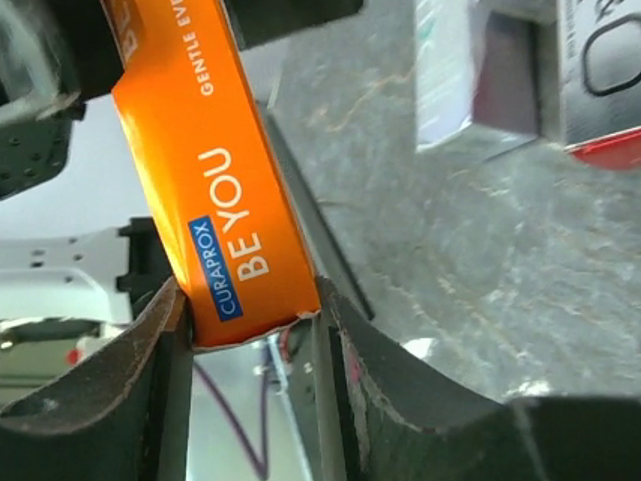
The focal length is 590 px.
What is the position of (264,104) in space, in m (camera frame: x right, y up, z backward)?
(-0.070, 0.169, -0.719)

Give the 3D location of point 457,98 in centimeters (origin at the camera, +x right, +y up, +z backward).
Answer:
(6.2, 6.5, -27.0)

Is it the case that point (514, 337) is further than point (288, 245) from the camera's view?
Yes

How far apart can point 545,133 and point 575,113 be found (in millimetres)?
67

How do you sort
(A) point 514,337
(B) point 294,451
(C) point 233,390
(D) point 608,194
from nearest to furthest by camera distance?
1. (D) point 608,194
2. (A) point 514,337
3. (B) point 294,451
4. (C) point 233,390

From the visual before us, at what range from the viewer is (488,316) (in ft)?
0.975

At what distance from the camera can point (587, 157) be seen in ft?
0.678

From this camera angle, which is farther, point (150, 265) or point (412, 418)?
point (150, 265)

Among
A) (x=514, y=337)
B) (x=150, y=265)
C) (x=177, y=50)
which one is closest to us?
(x=177, y=50)

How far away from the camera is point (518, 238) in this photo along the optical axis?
0.283 meters

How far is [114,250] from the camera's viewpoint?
43.3 cm

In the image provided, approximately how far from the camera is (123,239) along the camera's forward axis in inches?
17.33

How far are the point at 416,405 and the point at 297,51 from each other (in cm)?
55.2

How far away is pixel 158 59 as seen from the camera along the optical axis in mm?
123

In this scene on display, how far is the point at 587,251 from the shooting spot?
24.7 centimetres

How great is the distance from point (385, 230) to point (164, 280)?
0.165 m

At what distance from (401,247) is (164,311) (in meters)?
0.274

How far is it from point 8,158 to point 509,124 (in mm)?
245

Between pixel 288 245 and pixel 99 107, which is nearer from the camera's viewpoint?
pixel 288 245

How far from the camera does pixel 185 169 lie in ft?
0.403

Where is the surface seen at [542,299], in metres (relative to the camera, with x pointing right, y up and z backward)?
(0.096, -0.025, -0.267)

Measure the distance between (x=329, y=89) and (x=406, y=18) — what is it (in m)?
0.121

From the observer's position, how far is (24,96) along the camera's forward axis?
13.2 cm
